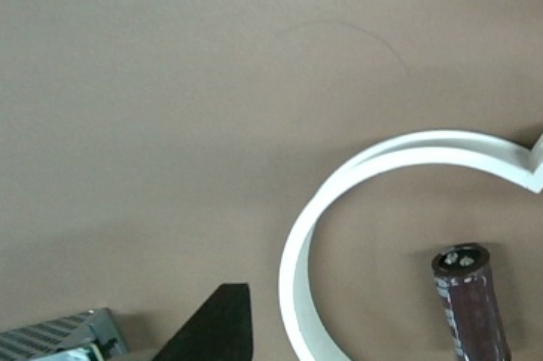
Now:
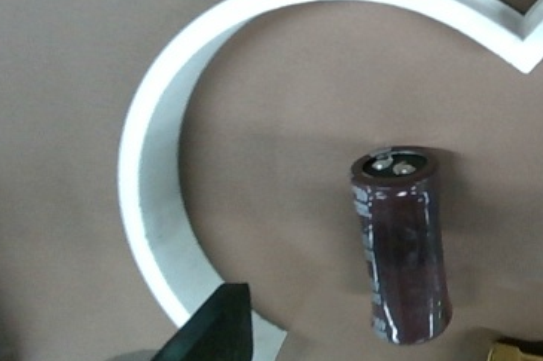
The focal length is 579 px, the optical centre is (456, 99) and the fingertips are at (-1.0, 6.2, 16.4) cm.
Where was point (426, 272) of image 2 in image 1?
[490, 329]
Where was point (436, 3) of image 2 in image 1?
[471, 157]
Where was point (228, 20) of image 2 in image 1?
[338, 189]
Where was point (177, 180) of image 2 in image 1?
[309, 289]
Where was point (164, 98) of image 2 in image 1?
[305, 241]
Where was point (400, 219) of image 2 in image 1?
[468, 295]
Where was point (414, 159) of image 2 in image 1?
[472, 253]
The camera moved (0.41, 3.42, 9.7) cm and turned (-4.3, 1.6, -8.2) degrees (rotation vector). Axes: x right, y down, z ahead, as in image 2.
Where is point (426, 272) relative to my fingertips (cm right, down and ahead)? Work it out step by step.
In image 1: (490, 329)
Lens distortion: small
Without the rotation = (490, 329) rotated by (4.3, -1.6, 8.2) degrees = (444, 281)
Disparity in x = 444 - 426 = 18 px
Pixels from centre = 444 - 456 = -12 px
Depth = (focal length * move right - pixels from centre * move ahead) / disparity = (579 * 0.41 - (-12) * 9.7) / 18 = (237.39 - (-116.4)) / 18 = 353.79 / 18 = 19.7 cm
Right of the camera = (x - centre x) * depth / focal length = (426 - 456) * 19.7 / 579 = -1.0 cm
Down from the camera = (y - centre y) * depth / focal length = (272 - 99) * 19.7 / 579 = 5.9 cm
Offset = (right, down, depth) - fingertips = (-1.0, 5.9, 19.7) - (-1.0, 6.2, 16.4) = (0.0, -0.3, 3.3) cm
Between the fingers? no
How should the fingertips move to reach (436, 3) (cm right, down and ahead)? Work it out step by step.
In image 1: (471, 157)
Lens distortion: small
Without the rotation = (471, 157) rotated by (4.3, -1.6, 8.2) degrees = (450, 114)
Disparity in y = 114 - 3 = 111 px
Pixels from centre = 114 - 99 = 15 px
Depth = (focal length * move down - pixels from centre * move ahead) / disparity = (579 * 3.42 - 15 * 9.7) / 111 = (1980.18 - 145.5) / 111 = 1834.68 / 111 = 16.5 cm
Right of the camera = (x - centre x) * depth / focal length = (436 - 456) * 16.5 / 579 = -0.6 cm
Down from the camera = (y - centre y) * depth / focal length = (3 - 99) * 16.5 / 579 = -2.7 cm
Offset = (right, down, depth) - fingertips = (-0.6, -2.7, 16.5) - (-1.0, 6.2, 16.4) = (0.4, -8.9, 0.1) cm
Between the fingers? no
